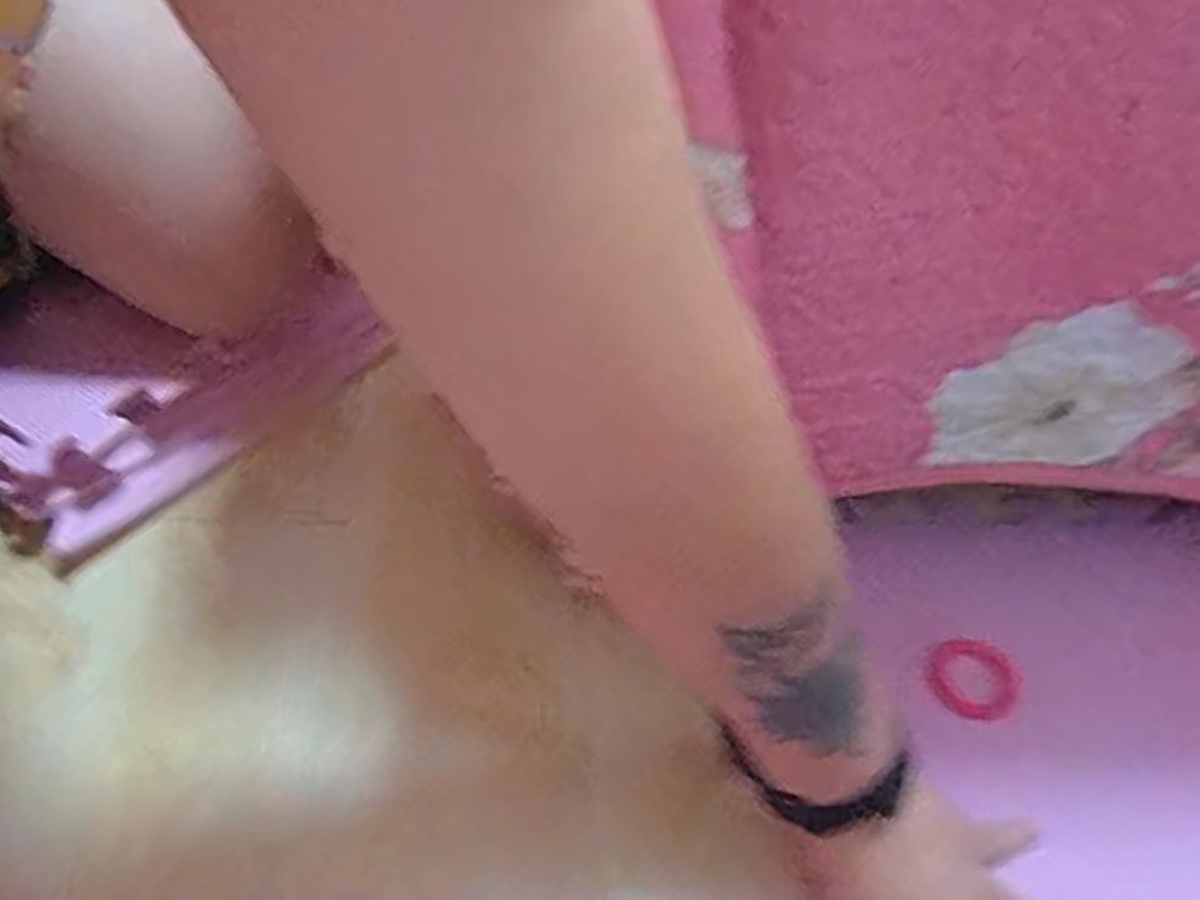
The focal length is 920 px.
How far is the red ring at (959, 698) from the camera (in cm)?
54.3
